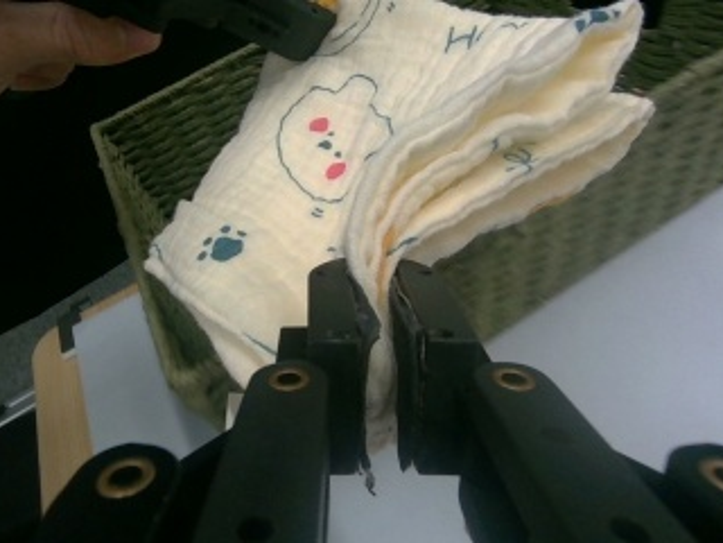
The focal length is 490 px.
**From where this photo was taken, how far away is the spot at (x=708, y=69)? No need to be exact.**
Along the camera's viewing axis, the spot at (x=708, y=69) is 24 centimetres out.

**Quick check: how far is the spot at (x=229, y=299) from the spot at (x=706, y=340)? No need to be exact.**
The real-world distance between the spot at (x=229, y=299) and the spot at (x=706, y=340) is approximately 27 centimetres.

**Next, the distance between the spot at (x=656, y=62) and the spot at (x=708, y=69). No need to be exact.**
The real-world distance between the spot at (x=656, y=62) and the spot at (x=708, y=69) is approximately 15 centimetres.

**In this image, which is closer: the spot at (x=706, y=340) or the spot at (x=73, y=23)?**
Between the spot at (x=706, y=340) and the spot at (x=73, y=23), the one closer to the camera is the spot at (x=73, y=23).

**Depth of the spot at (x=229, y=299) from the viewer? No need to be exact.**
Seen from the camera, the spot at (x=229, y=299) lies at a depth of 12 centimetres.

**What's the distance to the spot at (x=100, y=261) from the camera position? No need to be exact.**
The spot at (x=100, y=261) appears at a camera distance of 120 centimetres.

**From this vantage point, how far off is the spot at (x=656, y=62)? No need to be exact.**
Looking through the camera, the spot at (x=656, y=62) is about 37 centimetres away.

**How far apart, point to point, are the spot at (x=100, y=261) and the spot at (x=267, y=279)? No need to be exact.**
The actual distance between the spot at (x=100, y=261) and the spot at (x=267, y=279) is close to 125 centimetres.

